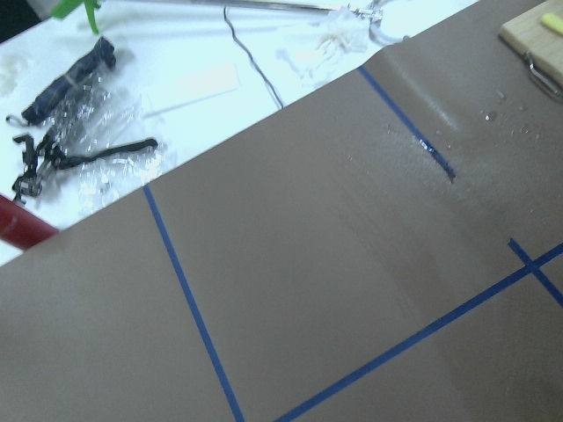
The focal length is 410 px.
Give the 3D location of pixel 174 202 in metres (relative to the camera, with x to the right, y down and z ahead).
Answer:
(-0.167, -0.017, 0.636)

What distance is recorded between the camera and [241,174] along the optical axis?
0.64 metres

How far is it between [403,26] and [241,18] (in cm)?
35.8

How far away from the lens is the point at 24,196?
0.81 meters

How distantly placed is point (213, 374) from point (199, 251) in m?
0.17

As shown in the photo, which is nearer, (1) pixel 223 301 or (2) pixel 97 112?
(1) pixel 223 301

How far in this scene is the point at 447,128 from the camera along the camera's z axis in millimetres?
610

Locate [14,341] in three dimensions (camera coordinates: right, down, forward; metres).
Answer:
(-0.384, 0.184, 0.585)

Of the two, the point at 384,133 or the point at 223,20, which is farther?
the point at 223,20

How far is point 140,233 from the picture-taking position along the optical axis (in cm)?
62.4

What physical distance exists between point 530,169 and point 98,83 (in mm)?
841

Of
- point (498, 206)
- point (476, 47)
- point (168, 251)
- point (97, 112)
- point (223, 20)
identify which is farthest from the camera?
point (223, 20)

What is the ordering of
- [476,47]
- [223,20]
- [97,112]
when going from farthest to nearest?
[223,20]
[97,112]
[476,47]

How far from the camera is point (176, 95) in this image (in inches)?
34.04

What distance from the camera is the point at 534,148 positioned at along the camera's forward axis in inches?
22.58

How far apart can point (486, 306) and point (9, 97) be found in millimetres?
1045

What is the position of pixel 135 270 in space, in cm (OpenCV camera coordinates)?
(-21.5, 8.4, 59.9)

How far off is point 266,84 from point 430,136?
1.228 ft

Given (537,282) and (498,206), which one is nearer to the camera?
(537,282)

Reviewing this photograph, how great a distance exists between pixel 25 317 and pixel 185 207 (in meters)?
0.28

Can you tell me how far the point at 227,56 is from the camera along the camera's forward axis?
891 millimetres

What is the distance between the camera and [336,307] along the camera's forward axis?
0.53 metres

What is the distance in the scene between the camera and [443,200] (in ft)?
1.85
